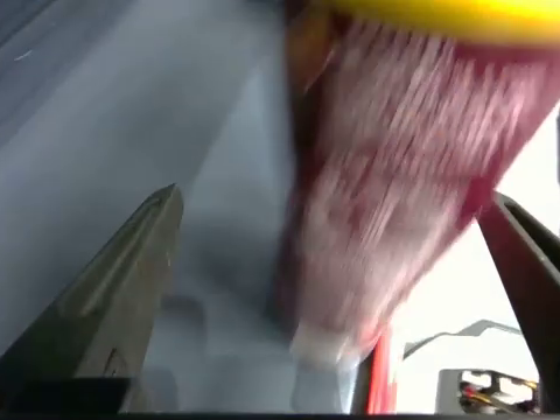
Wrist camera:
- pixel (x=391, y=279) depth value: 0.136 metres
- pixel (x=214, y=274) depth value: 0.247 metres
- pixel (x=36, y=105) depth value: 0.336 metres
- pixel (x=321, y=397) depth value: 0.206 metres
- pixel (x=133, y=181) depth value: 0.290 metres
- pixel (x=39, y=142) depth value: 0.314 metres
